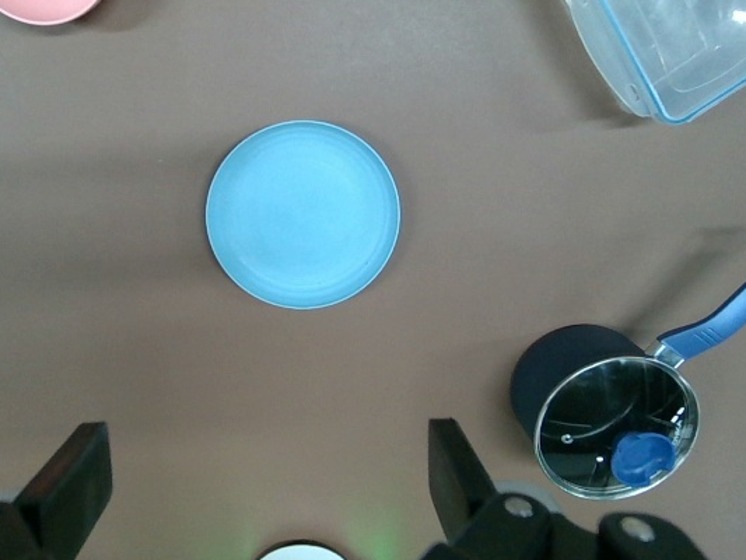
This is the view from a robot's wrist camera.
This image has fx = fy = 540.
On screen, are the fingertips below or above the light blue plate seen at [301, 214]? below
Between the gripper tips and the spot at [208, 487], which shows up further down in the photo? the spot at [208, 487]
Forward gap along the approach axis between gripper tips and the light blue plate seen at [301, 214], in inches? 16.7 inches
